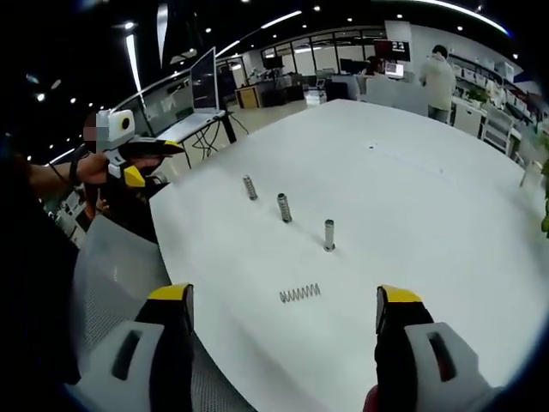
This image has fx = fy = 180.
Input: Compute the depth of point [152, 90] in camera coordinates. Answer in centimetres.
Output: Maybe 363.8 cm.
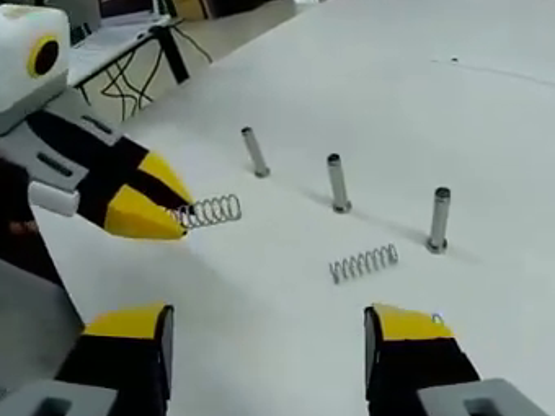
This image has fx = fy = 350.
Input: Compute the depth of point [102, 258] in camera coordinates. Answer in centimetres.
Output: Maybe 34.0 cm.
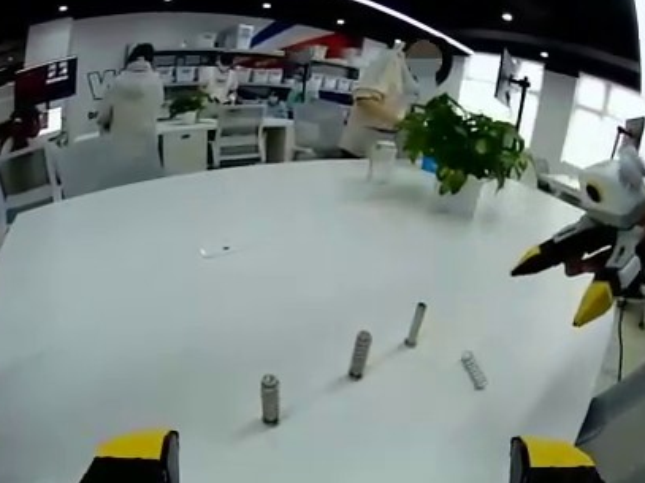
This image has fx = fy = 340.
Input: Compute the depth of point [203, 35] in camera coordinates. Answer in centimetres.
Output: Maybe 459.2 cm.
